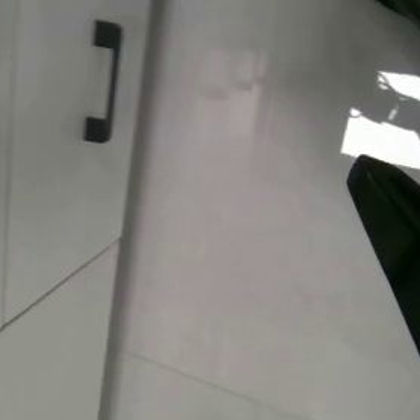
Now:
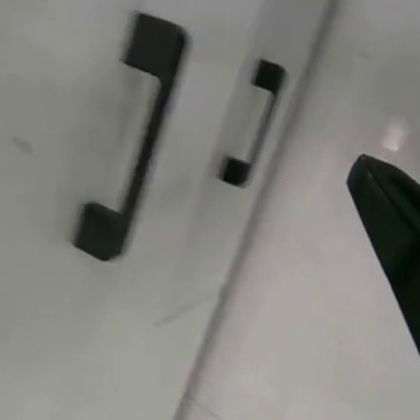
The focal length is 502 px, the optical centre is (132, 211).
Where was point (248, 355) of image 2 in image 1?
[162, 297]
